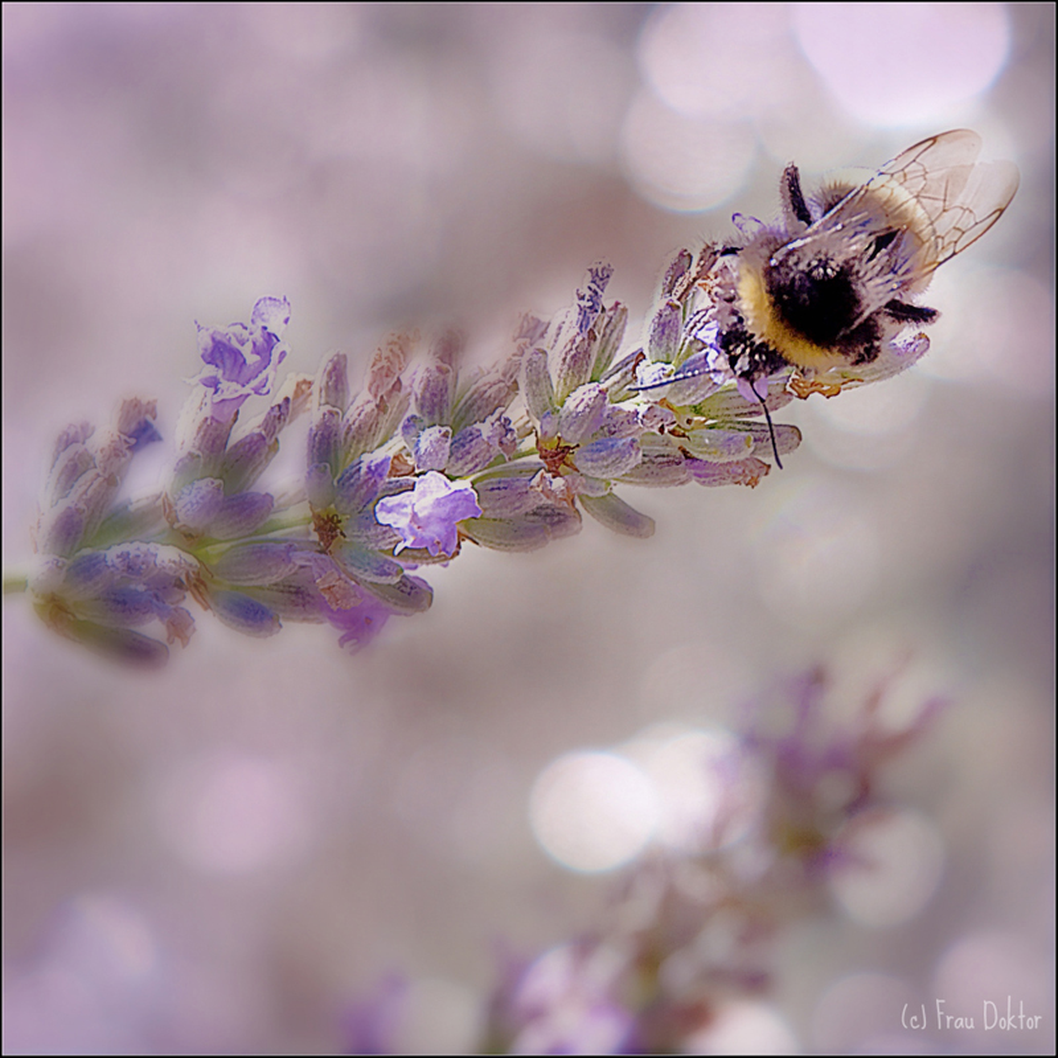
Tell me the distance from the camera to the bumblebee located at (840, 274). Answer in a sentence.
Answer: The depth is 5 cm.
